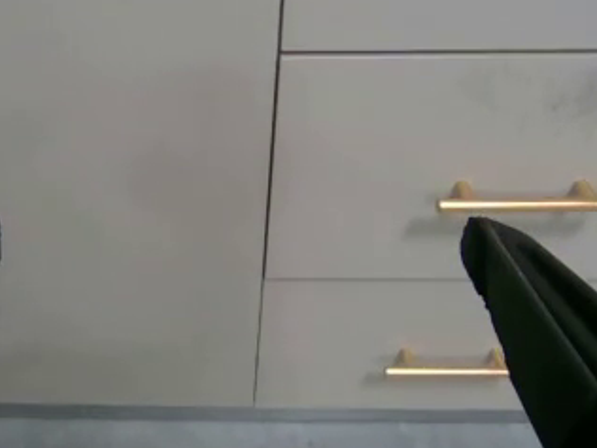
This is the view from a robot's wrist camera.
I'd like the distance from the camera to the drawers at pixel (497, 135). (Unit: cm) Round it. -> Depth: 50 cm.
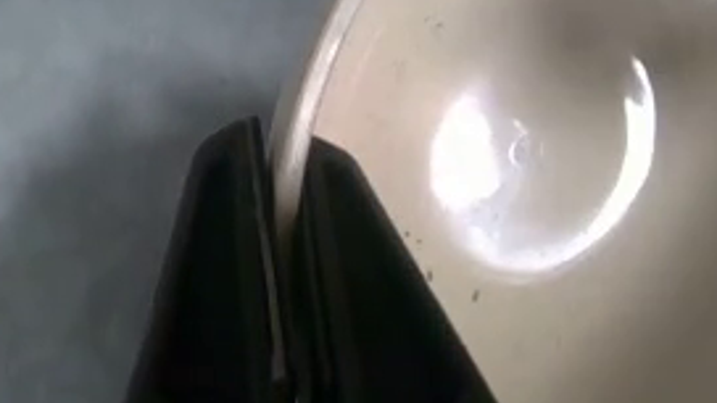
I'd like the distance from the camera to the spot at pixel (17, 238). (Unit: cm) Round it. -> Depth: 66 cm.
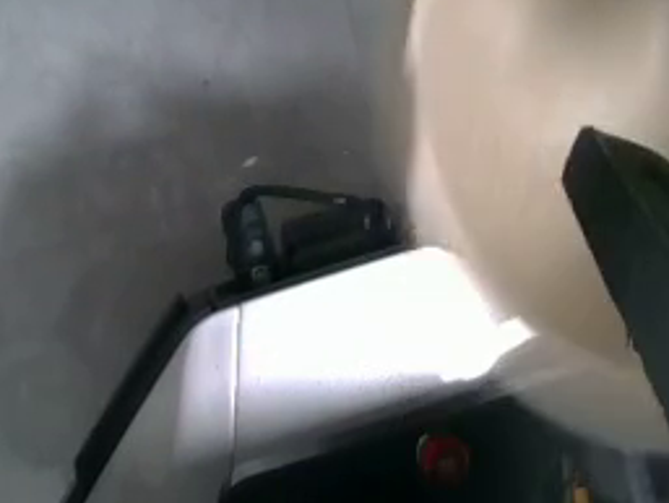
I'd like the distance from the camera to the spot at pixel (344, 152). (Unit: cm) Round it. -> Depth: 73 cm.
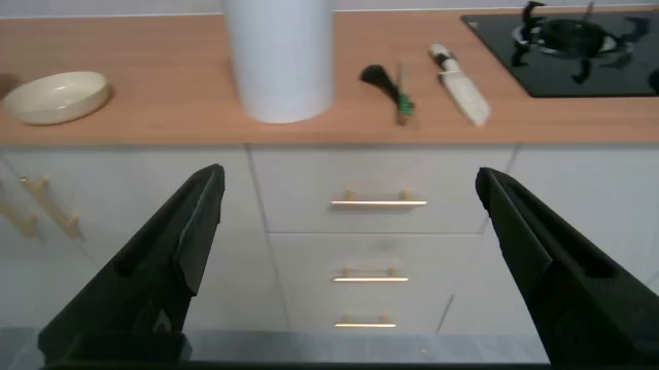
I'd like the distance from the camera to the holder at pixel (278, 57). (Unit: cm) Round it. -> Depth: 41 cm.
